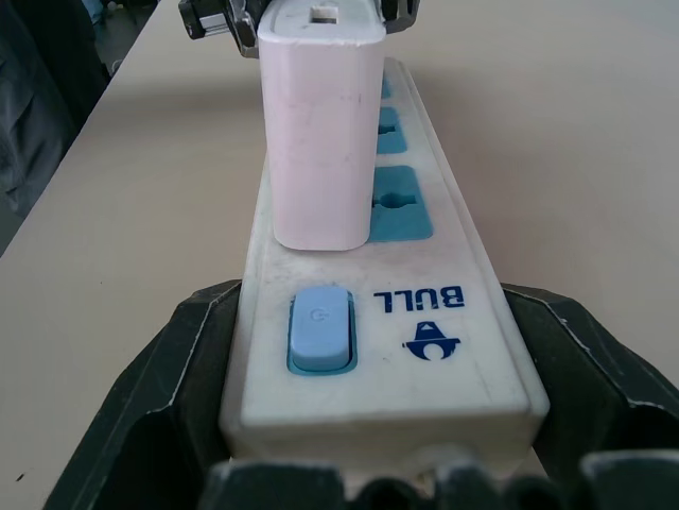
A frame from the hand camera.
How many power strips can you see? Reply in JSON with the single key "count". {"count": 1}
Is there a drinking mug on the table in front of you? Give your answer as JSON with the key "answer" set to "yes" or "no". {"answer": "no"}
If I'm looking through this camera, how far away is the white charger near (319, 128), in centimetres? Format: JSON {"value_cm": 7.8}
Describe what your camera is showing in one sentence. A white power strip with blue sockets and a blue switch lies on a pale tabletop between black gripper fingers, with a white charger on it and part of another gripper at the top.
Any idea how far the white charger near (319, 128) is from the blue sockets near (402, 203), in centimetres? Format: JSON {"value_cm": 3.8}
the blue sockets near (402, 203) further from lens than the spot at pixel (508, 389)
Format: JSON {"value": true}
